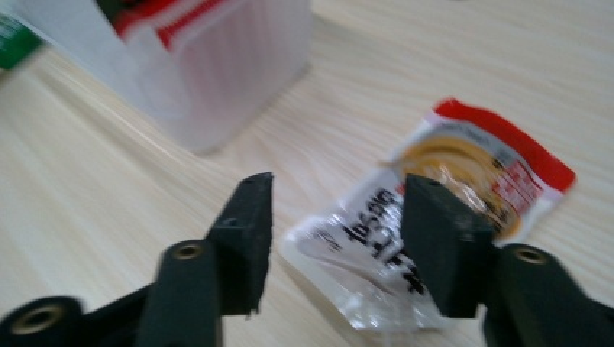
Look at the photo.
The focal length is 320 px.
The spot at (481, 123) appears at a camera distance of 20.0 cm.
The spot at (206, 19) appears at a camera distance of 16.8 cm.
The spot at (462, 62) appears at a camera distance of 25.2 cm.
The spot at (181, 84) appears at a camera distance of 17.5 cm.
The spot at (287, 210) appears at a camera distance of 19.7 cm.
